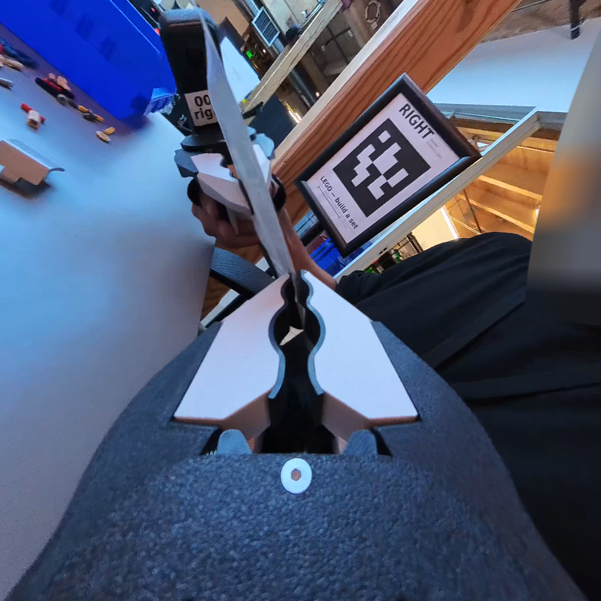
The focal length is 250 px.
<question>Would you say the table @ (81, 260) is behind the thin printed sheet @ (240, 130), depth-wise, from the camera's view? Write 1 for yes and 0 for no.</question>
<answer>1</answer>
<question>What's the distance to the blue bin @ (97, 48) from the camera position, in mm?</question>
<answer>295 mm</answer>
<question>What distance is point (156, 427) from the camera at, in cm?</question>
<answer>6.2 cm</answer>
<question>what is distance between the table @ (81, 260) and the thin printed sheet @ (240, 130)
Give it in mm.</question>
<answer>139 mm</answer>
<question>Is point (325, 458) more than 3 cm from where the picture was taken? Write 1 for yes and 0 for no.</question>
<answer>1</answer>
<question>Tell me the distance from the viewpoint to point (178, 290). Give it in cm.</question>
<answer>22.0 cm</answer>
